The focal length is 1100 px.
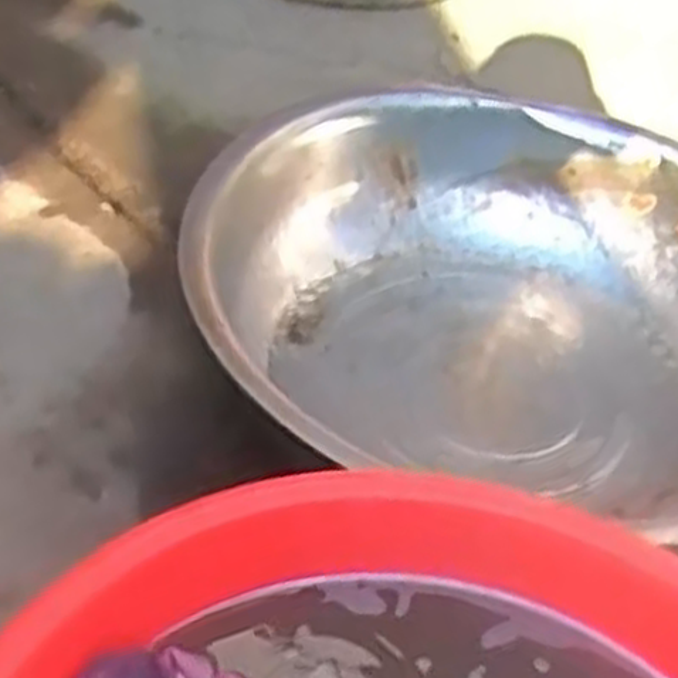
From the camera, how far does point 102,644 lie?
0.710 m

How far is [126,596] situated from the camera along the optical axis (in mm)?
712

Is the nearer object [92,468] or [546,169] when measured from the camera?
[92,468]

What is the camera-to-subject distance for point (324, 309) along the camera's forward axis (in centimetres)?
116.0

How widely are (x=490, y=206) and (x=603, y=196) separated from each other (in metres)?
0.129

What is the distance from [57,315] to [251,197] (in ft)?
0.802

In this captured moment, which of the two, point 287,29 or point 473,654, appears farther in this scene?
point 287,29

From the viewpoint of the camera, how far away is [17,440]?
1.027 meters

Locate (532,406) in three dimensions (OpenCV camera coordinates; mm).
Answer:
(205, 72, 1165)

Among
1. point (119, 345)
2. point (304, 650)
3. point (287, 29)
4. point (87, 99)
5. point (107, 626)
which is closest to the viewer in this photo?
point (107, 626)

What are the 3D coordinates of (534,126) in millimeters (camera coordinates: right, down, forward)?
(221, -239, 1272)

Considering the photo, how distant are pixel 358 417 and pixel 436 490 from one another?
0.875ft

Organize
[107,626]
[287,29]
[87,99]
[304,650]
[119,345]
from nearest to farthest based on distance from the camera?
1. [107,626]
2. [304,650]
3. [119,345]
4. [87,99]
5. [287,29]

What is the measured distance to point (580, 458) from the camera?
1110 mm

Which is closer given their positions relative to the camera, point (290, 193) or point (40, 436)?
point (40, 436)

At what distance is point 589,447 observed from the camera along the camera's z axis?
1.115 m

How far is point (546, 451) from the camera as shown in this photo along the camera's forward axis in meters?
1.129

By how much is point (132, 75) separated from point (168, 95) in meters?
0.054

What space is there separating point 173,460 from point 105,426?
0.265 feet

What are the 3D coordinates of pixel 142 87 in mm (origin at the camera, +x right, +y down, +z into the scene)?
(-269, -344, 1534)

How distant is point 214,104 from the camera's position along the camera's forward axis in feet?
5.105

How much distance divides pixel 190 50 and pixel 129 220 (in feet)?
1.482

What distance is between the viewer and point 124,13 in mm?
1642
